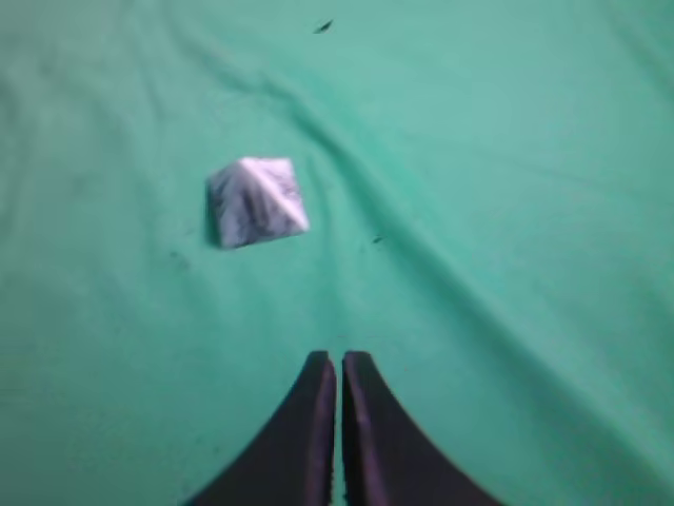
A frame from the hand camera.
Estimate depth: pixel 553,231. [centimetres] -> 35.4 cm.
Determine whether pixel 153,400 is located at a distance greater than 20 cm from the camera. Reply YES or NO. -> YES.
Please report the distance between the lens and pixel 378,137. [centimetres] -> 38.5 cm.
Tell me how far into the scene pixel 107,15 sits, measured from the camera. [centimetres] -> 43.2 cm.
pixel 144,70 or pixel 349,332 nearer to camera -> Pixel 349,332.
how far away is pixel 378,137 from pixel 144,70
[centimetres] -> 19.2 cm.
What depth would a depth sensor at the camera report for pixel 524,469? [centimetres] -> 29.7 cm.
How far are pixel 349,332 and pixel 553,231 from each other? [centimetres] -> 15.6 cm.
